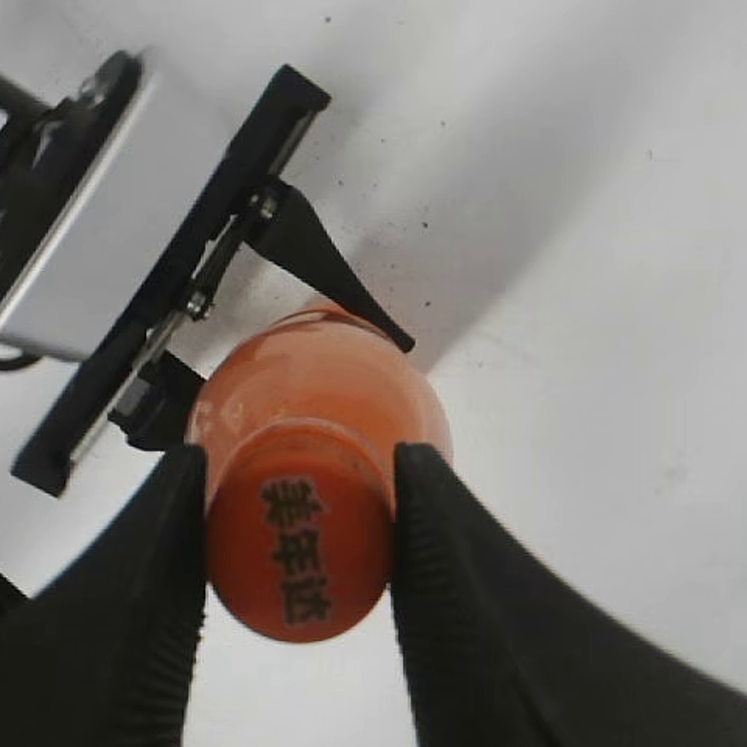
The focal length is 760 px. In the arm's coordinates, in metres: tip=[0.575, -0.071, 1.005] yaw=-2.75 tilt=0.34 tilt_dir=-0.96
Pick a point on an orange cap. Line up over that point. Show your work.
Orange cap: pixel (294, 537)
Spot straight below the gripper: (302, 505)
Offset right in the picture ≈ 0.000 m
Offset up in the picture ≈ -0.001 m
Picture right, in the arm's axes = (cos(yaw), sin(yaw)) = (cos(-2.75), sin(-2.75)) = (-0.924, -0.382)
Picture up, in the arm's axes = (-sin(yaw), cos(yaw)) = (0.382, -0.924)
Move = offset right * picture right + offset up * picture up = 0.000 * (-0.924, -0.382) + (-0.001) * (0.382, -0.924) = (0.000, 0.001) m
Goal = tip + move = (0.575, -0.071) + (0.000, 0.001) = (0.575, -0.070) m
Length of the move = sqrt(0.000^2 + 0.001^2) = 0.001 m
Lined up before the move (within 0.02 m)? 0.001 < 0.02, so yes
